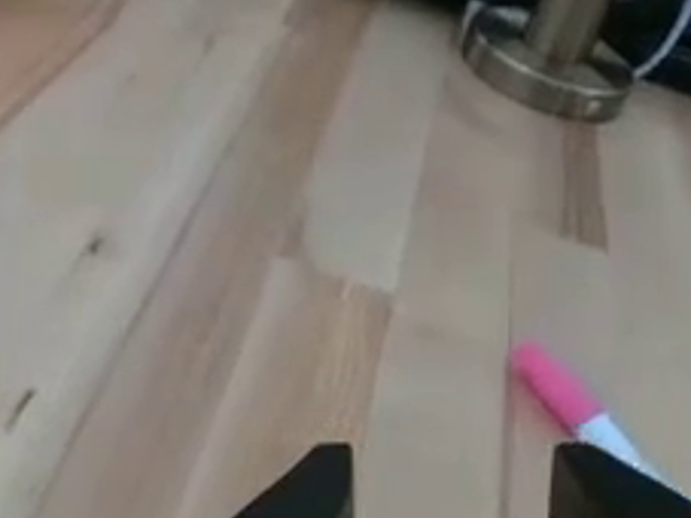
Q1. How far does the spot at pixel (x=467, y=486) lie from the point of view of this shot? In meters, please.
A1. About 0.292 m from the camera.

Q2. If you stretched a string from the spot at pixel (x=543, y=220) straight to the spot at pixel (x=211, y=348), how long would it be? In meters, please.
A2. About 0.183 m.

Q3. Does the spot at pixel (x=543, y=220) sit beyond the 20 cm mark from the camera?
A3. Yes.

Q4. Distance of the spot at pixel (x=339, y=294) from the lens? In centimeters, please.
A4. 35.0 cm or so.

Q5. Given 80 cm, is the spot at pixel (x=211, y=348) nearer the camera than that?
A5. Yes.

